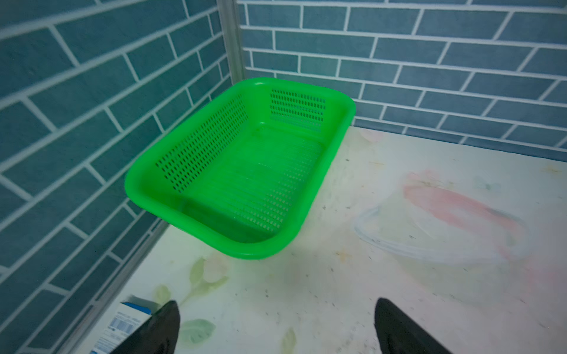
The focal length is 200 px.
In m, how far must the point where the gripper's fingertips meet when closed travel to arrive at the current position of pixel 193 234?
0.16

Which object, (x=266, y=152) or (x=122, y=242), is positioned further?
(x=266, y=152)

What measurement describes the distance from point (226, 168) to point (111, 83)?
0.21m

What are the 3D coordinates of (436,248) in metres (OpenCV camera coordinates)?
(0.243, 0.080, 0.302)

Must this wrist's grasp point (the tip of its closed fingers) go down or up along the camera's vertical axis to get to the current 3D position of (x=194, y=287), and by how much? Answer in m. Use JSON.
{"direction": "down", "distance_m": 0.074}

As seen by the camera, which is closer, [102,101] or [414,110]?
[102,101]

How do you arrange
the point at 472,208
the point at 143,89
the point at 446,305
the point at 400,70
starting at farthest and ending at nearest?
the point at 400,70 > the point at 472,208 > the point at 143,89 > the point at 446,305

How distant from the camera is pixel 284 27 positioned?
0.43 metres

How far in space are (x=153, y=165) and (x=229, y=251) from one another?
0.675 ft

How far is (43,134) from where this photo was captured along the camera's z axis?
219mm

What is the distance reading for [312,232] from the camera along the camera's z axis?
0.32 m

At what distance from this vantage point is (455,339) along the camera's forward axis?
0.767ft

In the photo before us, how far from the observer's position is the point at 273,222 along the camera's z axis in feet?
1.10

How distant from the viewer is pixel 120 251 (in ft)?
1.10

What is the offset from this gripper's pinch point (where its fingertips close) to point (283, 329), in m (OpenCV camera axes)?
(0.010, 0.108, 0.151)

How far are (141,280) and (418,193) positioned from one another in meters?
0.48

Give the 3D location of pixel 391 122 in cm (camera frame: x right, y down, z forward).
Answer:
(28.5, -15.9, 49.1)

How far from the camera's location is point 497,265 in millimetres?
284

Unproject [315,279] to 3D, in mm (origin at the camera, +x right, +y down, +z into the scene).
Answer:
(55, 115, 279)

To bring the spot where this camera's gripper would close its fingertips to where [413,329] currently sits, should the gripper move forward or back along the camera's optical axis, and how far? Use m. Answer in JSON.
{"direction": "back", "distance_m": 0.023}

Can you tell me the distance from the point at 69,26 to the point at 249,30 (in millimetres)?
343

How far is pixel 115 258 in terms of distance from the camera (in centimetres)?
32.9

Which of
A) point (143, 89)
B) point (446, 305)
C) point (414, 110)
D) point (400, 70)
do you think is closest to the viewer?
point (446, 305)

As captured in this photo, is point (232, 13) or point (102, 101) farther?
point (232, 13)

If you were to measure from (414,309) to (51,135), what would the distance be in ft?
1.57

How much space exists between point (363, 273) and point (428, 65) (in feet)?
1.31

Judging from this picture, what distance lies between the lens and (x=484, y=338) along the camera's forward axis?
0.23 metres
